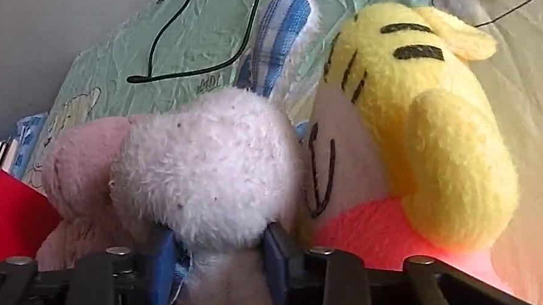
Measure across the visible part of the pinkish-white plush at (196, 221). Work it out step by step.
Physical size ≈ 5.3 cm
Edge pixels: (121, 221), (293, 221)
Size in the image = 293 - 121 = 172 px
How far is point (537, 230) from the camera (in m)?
0.15
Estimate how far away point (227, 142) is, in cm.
13.0
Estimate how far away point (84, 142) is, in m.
0.21
